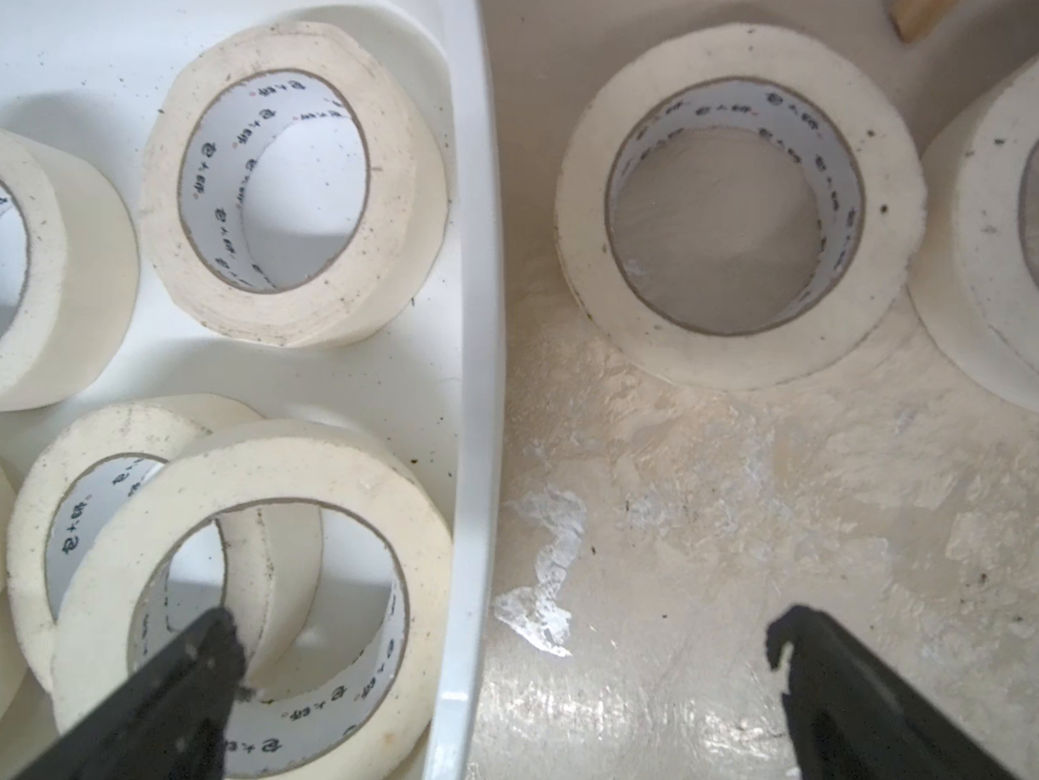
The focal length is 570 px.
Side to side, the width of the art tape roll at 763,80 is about 11.3 centimeters.
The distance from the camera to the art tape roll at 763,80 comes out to 19.0 centimeters.
